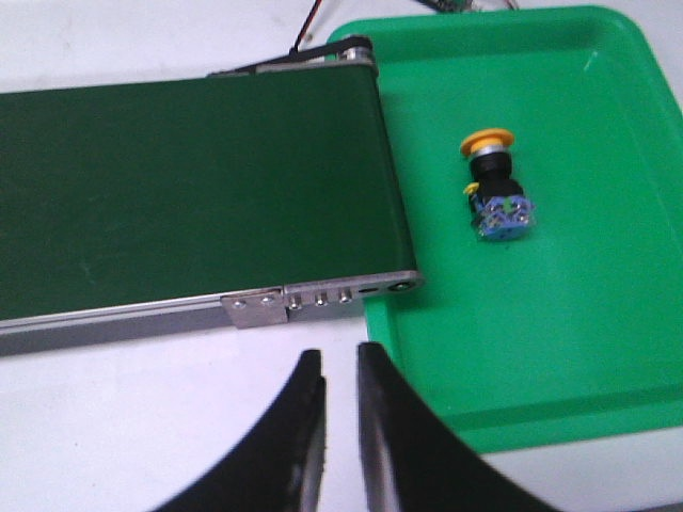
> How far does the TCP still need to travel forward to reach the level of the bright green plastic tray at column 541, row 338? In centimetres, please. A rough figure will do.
21 cm
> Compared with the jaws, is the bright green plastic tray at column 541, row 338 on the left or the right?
right
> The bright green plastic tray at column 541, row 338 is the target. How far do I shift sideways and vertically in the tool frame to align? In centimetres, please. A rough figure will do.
right by 13 cm and down by 11 cm
